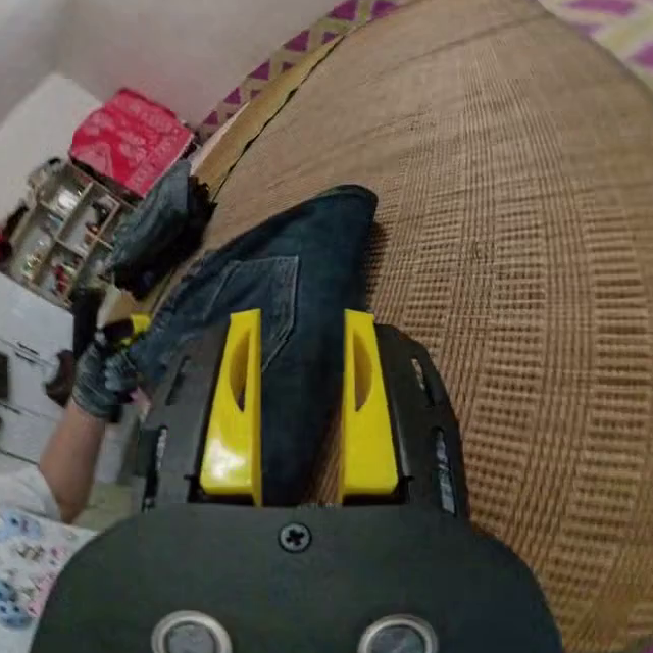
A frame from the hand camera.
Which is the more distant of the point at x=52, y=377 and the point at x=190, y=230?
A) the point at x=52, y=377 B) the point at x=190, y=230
A) the point at x=52, y=377
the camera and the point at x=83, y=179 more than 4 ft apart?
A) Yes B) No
A) Yes
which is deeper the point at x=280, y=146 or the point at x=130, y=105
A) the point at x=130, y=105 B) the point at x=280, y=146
A) the point at x=130, y=105
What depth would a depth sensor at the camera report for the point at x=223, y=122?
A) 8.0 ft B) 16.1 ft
A) 8.0 ft
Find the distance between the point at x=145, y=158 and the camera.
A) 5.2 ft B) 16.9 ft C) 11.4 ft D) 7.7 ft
D) 7.7 ft
